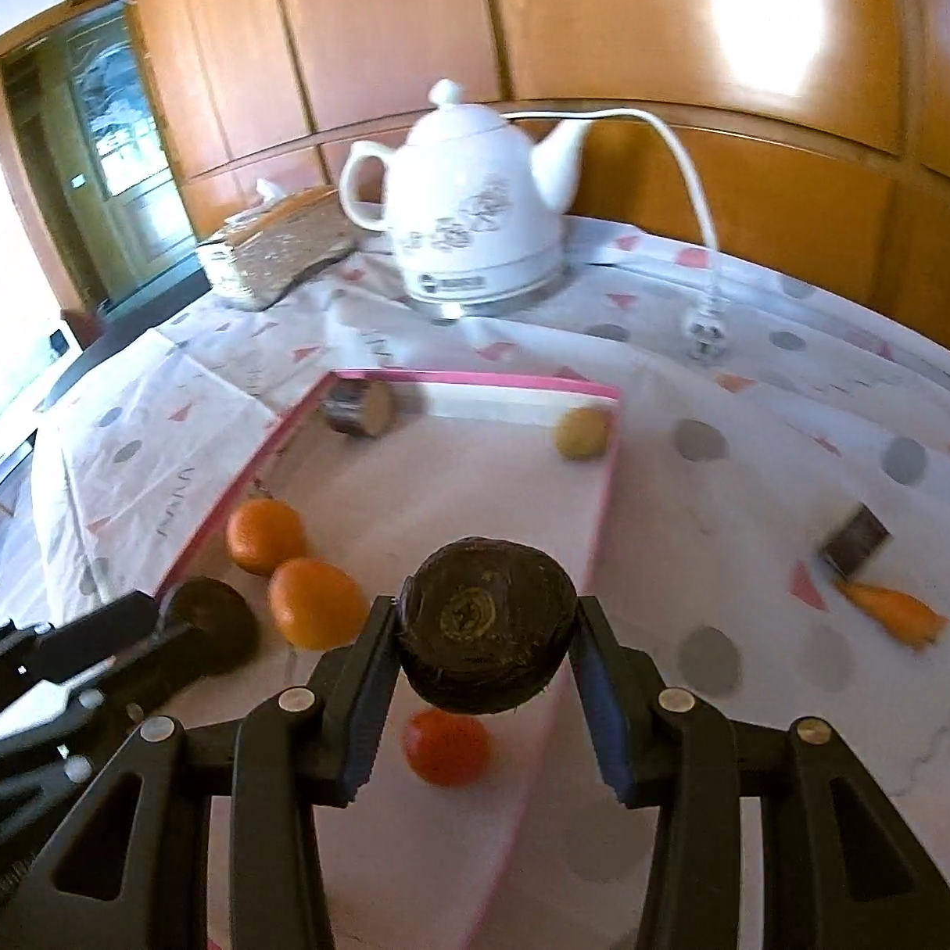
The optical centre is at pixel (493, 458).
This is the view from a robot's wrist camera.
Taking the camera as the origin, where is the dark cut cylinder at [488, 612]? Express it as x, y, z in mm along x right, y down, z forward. (1, 30, 105)
